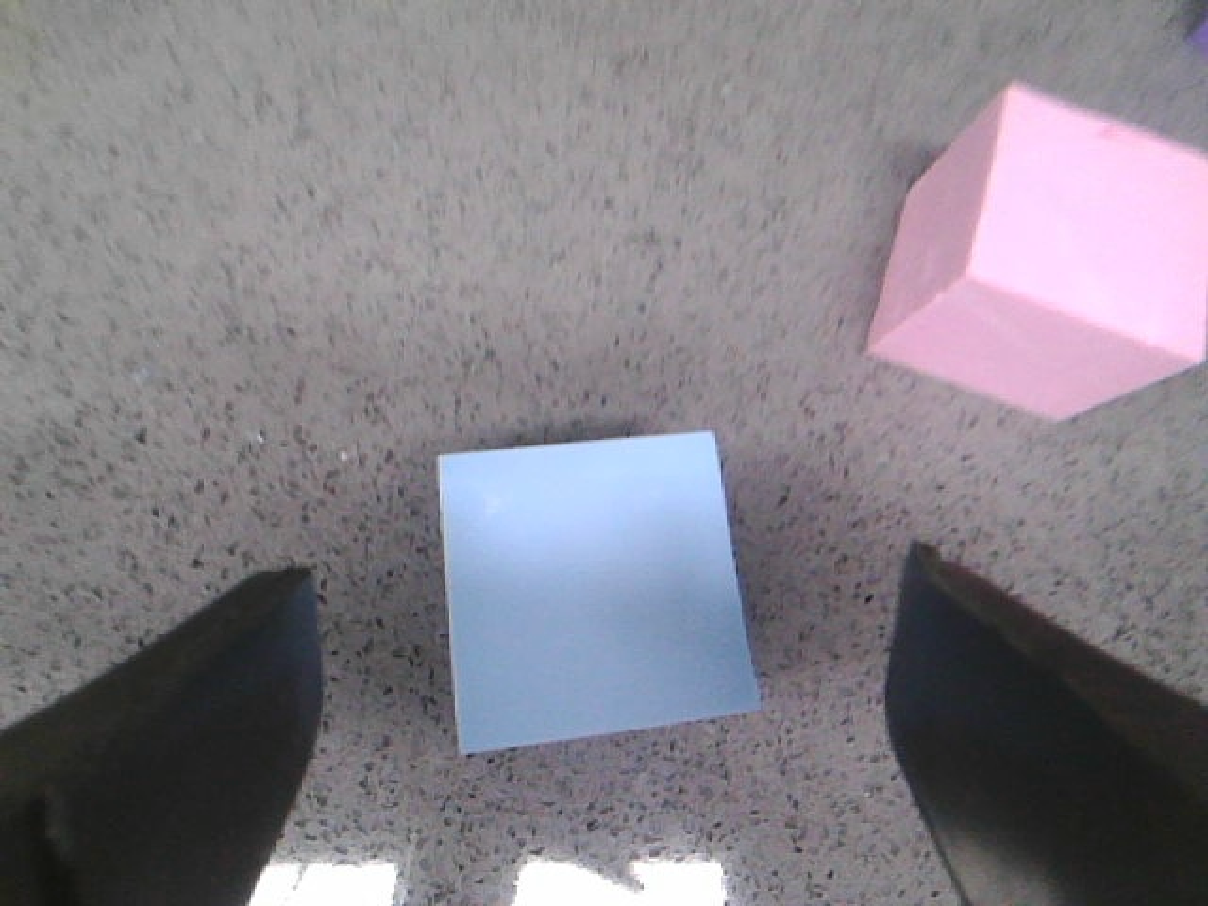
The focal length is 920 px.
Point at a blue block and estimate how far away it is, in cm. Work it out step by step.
Location: (593, 586)
Edge pixels: (583, 443), (609, 732)
Size in pixels = √((609 − 583)² + (732 − 443)²) = 290 px
Real size ≈ 5.9 cm
Distance from the camera = focal length × real size / size in pixels = 920 × 5.9 / 290 = 18.7 cm
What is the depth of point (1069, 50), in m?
0.326
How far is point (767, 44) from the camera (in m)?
0.310
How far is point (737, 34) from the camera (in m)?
0.309
